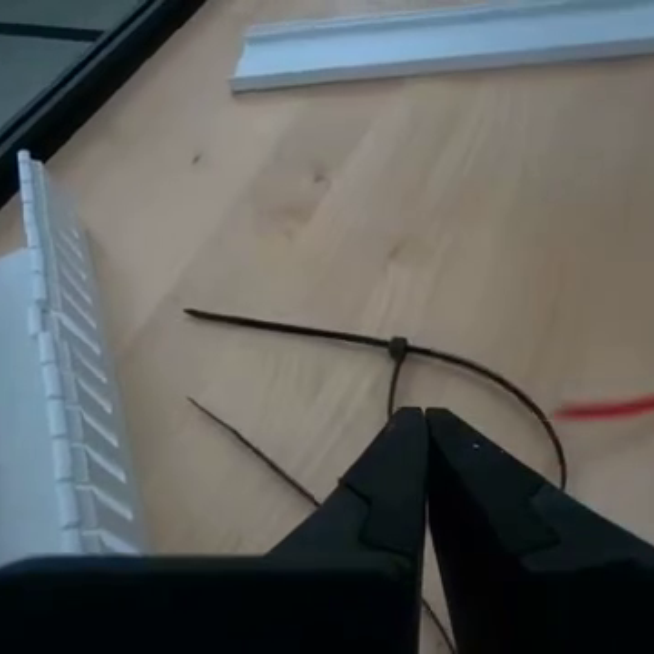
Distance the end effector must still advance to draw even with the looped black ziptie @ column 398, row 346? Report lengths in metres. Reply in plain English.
The fingertips would draw even with the looped black ziptie @ column 398, row 346 after a forward move of 0.107 m.
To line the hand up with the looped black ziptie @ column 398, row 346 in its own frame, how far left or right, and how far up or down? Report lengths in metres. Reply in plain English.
To center the looped black ziptie @ column 398, row 346 on the tool axis, the gripper moves 0.002 m left and 0.024 m down.
